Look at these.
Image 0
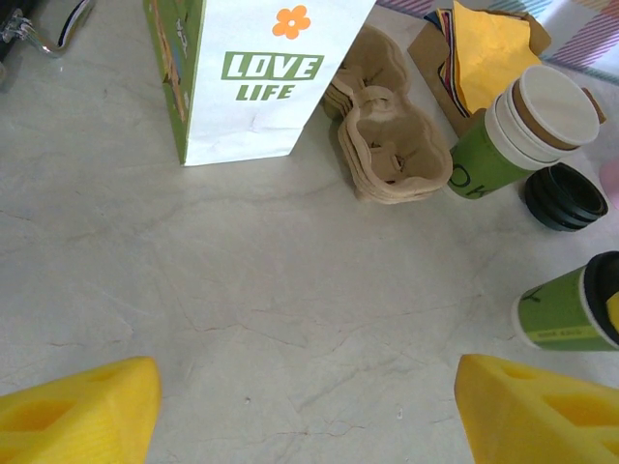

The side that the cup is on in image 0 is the right.
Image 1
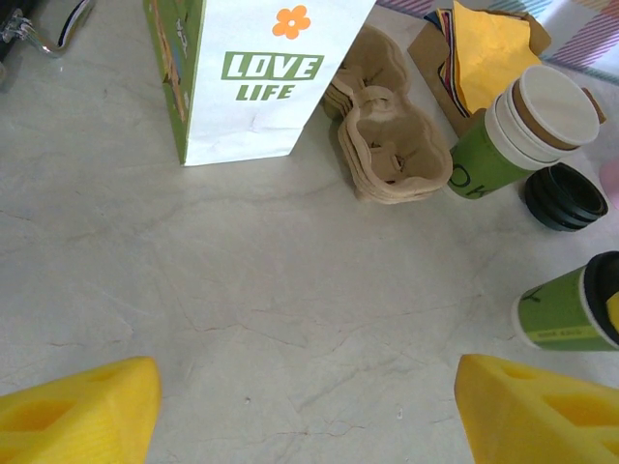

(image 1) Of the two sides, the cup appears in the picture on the right.
